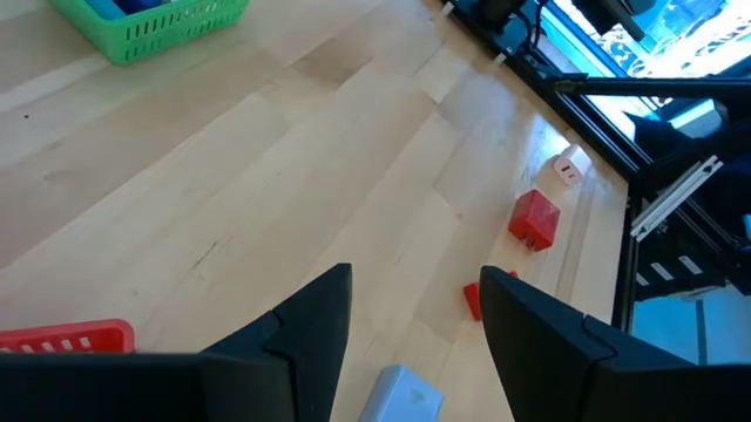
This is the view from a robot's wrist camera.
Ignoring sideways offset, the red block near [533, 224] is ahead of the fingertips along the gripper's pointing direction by 288 millimetres.
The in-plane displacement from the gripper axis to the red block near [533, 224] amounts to 156 millimetres to the right and 95 millimetres down.
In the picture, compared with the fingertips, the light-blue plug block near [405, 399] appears lower.
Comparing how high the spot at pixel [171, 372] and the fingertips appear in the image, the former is lower.
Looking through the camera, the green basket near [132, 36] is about 272 millimetres away.
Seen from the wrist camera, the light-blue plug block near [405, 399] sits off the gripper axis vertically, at 159 millimetres down.
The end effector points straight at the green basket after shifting 190 millimetres to the left and 84 millimetres up.
